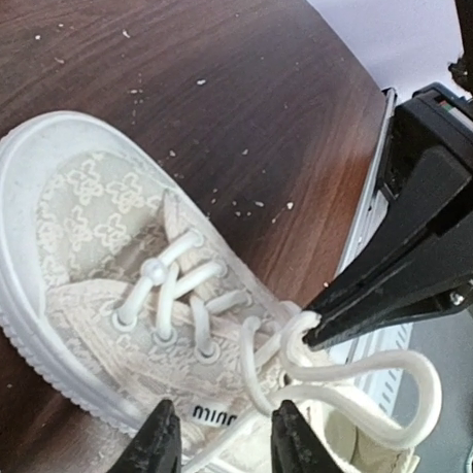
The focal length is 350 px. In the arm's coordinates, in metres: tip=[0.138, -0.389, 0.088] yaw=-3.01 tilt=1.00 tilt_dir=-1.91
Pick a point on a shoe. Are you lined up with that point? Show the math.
Shoe: at (114, 286)
Spot straight below the gripper: (189, 410)
Gap right in the picture: about -0.029 m
Gap up in the picture: about 0.041 m
Picture right, in the arm's axes = (cos(yaw), sin(yaw)) = (cos(-3.01), sin(-3.01)) = (-0.991, -0.131)
Picture up, in the arm's axes = (-sin(yaw), cos(yaw)) = (0.131, -0.991)
Move = gap right * picture right + gap up * picture up = -0.029 * (-0.991, -0.131) + 0.041 * (0.131, -0.991) = (0.034, -0.037) m
New position = tip + move = (0.138, -0.389) + (0.034, -0.037) = (0.172, -0.426) m
Distance to move = sqrt(0.034^2 + (-0.037)^2) = 0.050 m
Lined up (within 0.02 m)? 0.050 >= 0.02, so no
